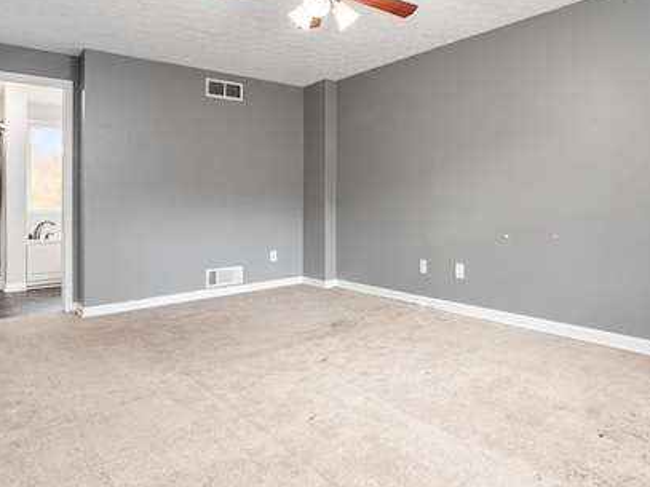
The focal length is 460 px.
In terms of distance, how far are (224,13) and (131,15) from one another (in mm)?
701

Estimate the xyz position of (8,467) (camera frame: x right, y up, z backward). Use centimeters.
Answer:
(-121, -86, -201)

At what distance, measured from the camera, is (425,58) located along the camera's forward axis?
169 inches

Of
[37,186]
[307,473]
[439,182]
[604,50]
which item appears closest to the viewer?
[307,473]

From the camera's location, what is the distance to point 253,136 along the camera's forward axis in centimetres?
539

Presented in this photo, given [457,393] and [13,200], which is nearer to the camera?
[457,393]

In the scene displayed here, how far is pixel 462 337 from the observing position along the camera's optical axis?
3.40 m

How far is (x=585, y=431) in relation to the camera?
1976 mm

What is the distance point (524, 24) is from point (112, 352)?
12.8 feet

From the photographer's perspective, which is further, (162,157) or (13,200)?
(13,200)

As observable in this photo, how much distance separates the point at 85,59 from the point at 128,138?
75 centimetres

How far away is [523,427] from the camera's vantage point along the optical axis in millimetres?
2057

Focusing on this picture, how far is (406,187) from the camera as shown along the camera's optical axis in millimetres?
4595

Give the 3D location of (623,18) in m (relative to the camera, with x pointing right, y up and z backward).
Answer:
(2.02, 1.52, -2.83)

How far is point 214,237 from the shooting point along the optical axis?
17.1 feet

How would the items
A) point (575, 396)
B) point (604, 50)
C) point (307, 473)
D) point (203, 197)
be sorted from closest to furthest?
point (307, 473) → point (575, 396) → point (604, 50) → point (203, 197)

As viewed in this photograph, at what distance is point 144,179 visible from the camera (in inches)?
188

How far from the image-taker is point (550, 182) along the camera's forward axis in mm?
3344

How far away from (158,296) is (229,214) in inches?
43.7

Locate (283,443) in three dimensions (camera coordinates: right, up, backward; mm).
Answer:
(-162, -843, -2049)

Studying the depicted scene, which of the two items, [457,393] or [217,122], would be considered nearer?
[457,393]

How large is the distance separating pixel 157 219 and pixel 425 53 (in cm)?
313

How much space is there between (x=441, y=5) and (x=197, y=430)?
3103 mm
